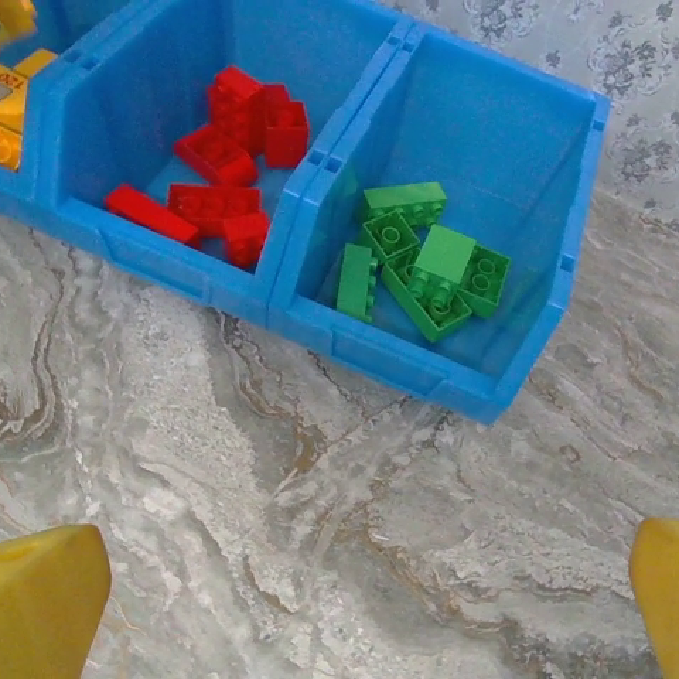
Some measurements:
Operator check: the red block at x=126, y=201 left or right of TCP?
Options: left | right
left
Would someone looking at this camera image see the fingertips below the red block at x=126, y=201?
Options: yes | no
yes
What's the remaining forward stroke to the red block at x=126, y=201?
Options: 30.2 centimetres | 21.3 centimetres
30.2 centimetres
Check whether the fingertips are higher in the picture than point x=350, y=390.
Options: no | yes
no
